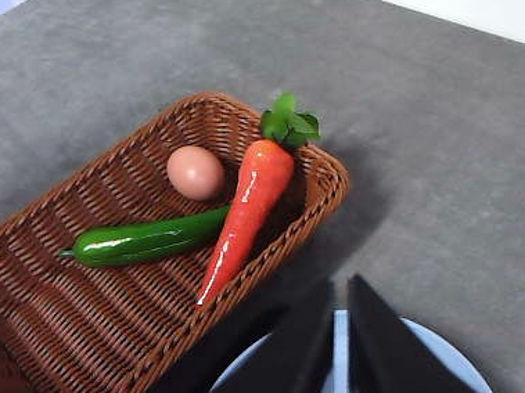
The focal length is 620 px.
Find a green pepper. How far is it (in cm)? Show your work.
Pixel: (148, 240)
Edge pixels: (144, 223), (150, 261)
Size in pixels = √((150 − 144)² + (261 − 223)²) = 38 px
Real size ≈ 3.0 cm
Distance = focal length × real size / size in pixels = 620 × 3.0 / 38 = 48.9 cm
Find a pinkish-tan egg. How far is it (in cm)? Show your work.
Pixel: (194, 173)
Edge pixels: (166, 173), (225, 173)
Size in pixels = 225 − 166 = 59 px
Real size ≈ 5.0 cm
Distance = focal length × real size / size in pixels = 620 × 5.0 / 59 = 52.5 cm
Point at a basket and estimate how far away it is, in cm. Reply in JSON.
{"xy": [7, 348], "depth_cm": 46.4}
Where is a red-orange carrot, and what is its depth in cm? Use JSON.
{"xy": [247, 211], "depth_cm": 47.1}
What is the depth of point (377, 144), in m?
0.596
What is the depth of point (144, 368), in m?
0.384
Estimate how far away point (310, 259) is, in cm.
50.7
